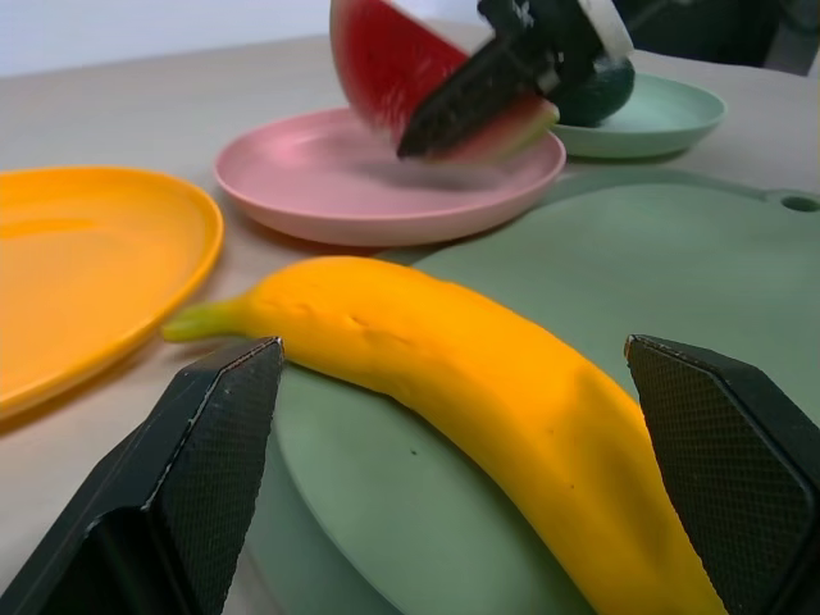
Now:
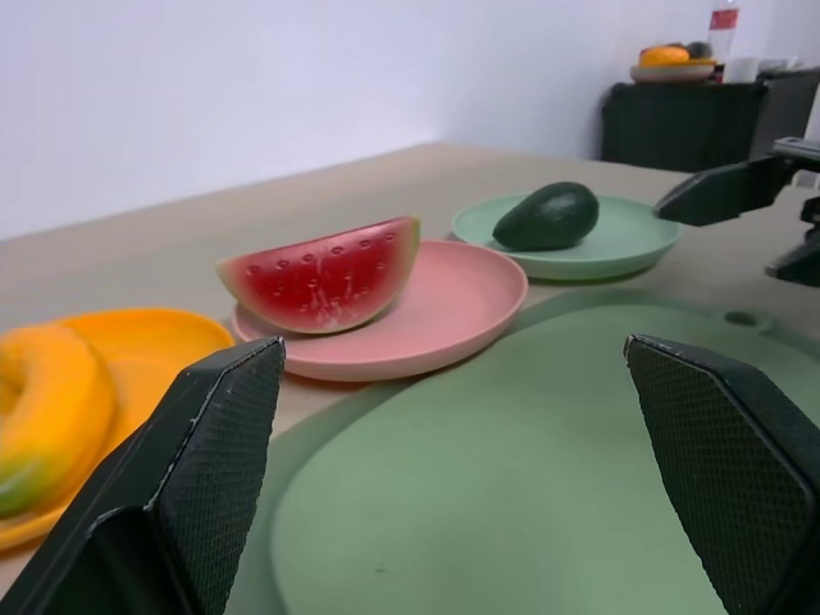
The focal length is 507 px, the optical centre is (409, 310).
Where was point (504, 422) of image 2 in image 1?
[542, 298]
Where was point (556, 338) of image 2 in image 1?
[593, 215]
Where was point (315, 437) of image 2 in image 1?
hidden
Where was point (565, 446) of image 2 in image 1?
[615, 325]
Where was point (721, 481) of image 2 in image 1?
on the gripper
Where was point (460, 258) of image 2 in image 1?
hidden
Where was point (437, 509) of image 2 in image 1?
hidden
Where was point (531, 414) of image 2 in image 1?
[572, 291]
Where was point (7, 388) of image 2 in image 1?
out of view
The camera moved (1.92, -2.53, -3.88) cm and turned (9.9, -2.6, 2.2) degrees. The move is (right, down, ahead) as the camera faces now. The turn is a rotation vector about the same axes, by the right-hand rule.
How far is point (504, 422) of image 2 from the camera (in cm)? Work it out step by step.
In image 1: (542, 298)
Lens distortion: small
Without the rotation = (542, 298) rotated by (-9.9, 2.6, -2.2) degrees = (570, 381)
Shift in x = 570 - 504 = 66 px
Pixels from centre = 570 - 409 = 161 px
Depth = (focal length × move right - pixels from centre × move ahead) / shift = (507 × 1.92 - 161 × (-3.88)) / 66 = (973.44 - (-624.68)) / 66 = 1598.12 / 66 = 24.2 cm
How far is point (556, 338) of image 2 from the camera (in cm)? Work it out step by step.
In image 1: (593, 215)
Lens distortion: small
Without the rotation = (593, 215) rotated by (-9.9, 2.6, -2.2) degrees = (614, 295)
Shift in x = 614 - 556 = 58 px
Pixels from centre = 614 - 409 = 205 px
Depth = (focal length × move right - pixels from centre × move ahead) / shift = (507 × 1.92 - 205 × (-3.88)) / 58 = (973.44 - (-795.4)) / 58 = 1768.84 / 58 = 30.5 cm
